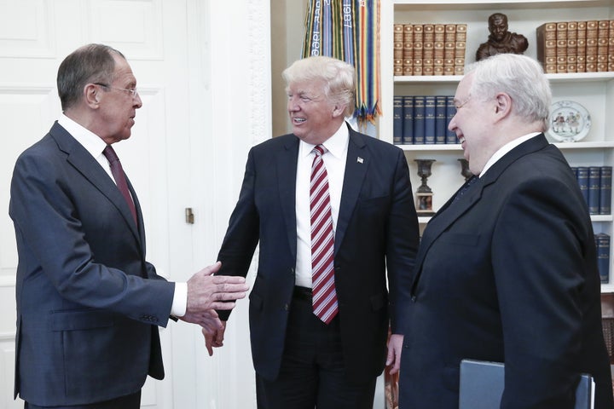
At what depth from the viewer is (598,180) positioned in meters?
3.34

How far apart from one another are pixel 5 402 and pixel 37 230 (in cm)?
162

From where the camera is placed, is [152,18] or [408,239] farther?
[152,18]

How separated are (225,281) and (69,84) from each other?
71cm

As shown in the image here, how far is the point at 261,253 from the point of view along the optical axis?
2117mm

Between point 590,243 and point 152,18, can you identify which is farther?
point 152,18

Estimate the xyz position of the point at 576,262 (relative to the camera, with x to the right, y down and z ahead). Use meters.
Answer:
(0.54, 0.11, 1.22)

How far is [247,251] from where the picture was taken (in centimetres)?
222

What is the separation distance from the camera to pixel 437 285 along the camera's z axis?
1.41 metres

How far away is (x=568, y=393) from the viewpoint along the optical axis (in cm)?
121

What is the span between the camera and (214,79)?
8.73ft

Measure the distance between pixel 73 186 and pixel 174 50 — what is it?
141 cm

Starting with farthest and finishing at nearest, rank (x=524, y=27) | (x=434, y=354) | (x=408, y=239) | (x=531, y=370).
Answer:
(x=524, y=27), (x=408, y=239), (x=434, y=354), (x=531, y=370)

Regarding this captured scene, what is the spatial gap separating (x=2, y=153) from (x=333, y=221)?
1.57 m

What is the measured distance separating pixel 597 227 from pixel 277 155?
7.30 ft

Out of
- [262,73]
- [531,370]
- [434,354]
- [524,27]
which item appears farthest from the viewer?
[524,27]

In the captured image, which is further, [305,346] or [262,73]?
[262,73]

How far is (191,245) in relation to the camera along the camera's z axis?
2945mm

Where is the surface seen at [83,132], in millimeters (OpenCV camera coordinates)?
(-620, -200, 1705)

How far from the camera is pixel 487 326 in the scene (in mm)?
1361

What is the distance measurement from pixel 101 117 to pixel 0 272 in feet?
4.48

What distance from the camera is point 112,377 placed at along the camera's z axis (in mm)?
1669

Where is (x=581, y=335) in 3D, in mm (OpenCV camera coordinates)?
(553, 264, 1237)
